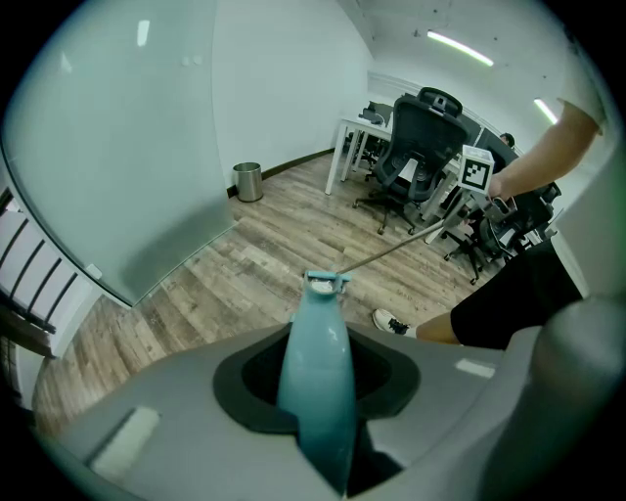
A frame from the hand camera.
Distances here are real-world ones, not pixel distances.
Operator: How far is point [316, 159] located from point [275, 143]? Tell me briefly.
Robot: The distance is about 1.095 m.
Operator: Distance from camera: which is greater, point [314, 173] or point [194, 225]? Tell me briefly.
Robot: Point [314, 173], I'd say.
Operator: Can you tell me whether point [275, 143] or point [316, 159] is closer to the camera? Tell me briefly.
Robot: Point [275, 143].
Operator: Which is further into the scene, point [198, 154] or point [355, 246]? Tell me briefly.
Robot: Point [355, 246] sits farther back.
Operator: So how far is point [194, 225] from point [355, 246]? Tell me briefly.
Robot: 1.078 m
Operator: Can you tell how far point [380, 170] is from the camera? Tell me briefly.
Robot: It's about 1.000 m away.
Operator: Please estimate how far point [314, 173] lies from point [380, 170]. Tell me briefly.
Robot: Around 1.039 m.
